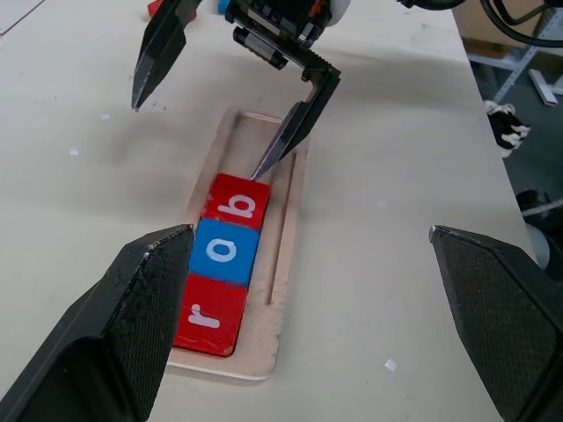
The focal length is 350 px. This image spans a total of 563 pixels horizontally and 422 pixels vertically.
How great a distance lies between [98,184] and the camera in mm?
194

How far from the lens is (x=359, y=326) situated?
0.548ft

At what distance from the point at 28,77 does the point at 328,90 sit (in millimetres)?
209

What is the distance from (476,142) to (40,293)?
294 millimetres

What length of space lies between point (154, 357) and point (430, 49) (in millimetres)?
367

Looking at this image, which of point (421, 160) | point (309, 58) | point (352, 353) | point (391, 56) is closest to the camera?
point (352, 353)

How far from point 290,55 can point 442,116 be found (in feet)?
0.479

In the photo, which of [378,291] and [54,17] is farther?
[54,17]

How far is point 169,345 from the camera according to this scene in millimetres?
81

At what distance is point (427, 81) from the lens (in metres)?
0.302

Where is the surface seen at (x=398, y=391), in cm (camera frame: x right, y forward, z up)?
(5.2, 15.4, -8.0)

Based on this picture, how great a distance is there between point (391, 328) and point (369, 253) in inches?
1.62

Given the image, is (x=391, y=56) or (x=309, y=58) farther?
(x=391, y=56)

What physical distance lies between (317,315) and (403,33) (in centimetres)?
31.1

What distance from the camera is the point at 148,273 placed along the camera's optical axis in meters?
0.071

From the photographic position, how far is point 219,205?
0.185 metres

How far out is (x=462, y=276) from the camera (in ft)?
0.283

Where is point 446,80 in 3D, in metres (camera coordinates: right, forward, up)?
(0.148, 0.308, 0.119)

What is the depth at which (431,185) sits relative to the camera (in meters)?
0.229

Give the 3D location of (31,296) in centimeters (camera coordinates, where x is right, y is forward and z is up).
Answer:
(-11.3, 15.4, -3.8)

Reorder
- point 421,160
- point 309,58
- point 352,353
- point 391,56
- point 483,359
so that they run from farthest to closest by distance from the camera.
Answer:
point 391,56 > point 421,160 > point 309,58 > point 352,353 > point 483,359

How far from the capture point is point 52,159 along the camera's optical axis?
0.200 m

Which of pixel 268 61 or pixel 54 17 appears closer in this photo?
pixel 268 61
